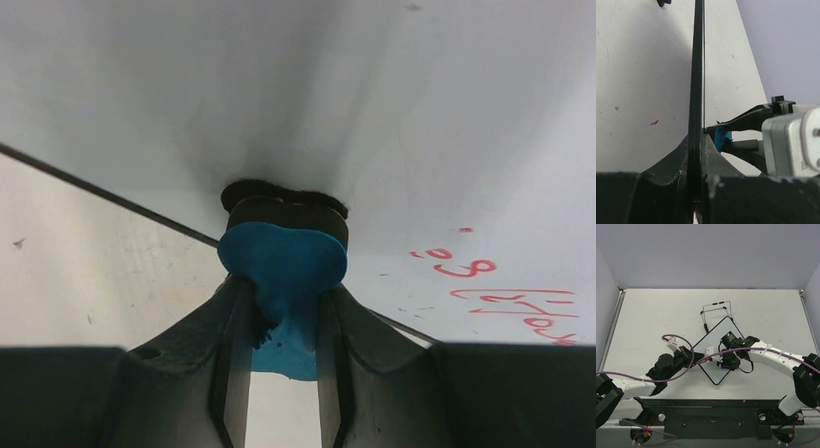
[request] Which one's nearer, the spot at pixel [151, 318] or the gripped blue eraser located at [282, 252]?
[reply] In this photo, of the spot at pixel [151, 318] and the gripped blue eraser located at [282, 252], the one closer to the camera is the gripped blue eraser located at [282, 252].
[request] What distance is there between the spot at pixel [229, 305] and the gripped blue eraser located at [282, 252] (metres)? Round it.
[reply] A straight line from the spot at pixel [229, 305] to the gripped blue eraser located at [282, 252] would be 0.02 meters long.
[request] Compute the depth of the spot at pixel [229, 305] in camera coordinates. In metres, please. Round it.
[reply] From the viewpoint of this photo, the spot at pixel [229, 305] is 0.10 meters away.
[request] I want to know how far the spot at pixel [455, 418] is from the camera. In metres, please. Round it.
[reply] The distance from the camera to the spot at pixel [455, 418] is 0.03 meters.
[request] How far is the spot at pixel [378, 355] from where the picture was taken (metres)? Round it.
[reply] The camera sees the spot at pixel [378, 355] at a depth of 0.07 meters.
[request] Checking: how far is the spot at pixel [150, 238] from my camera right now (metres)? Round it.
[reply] The spot at pixel [150, 238] appears at a camera distance of 0.19 meters.
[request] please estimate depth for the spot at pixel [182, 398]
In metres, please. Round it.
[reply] The spot at pixel [182, 398] has a depth from the camera of 0.05 meters.
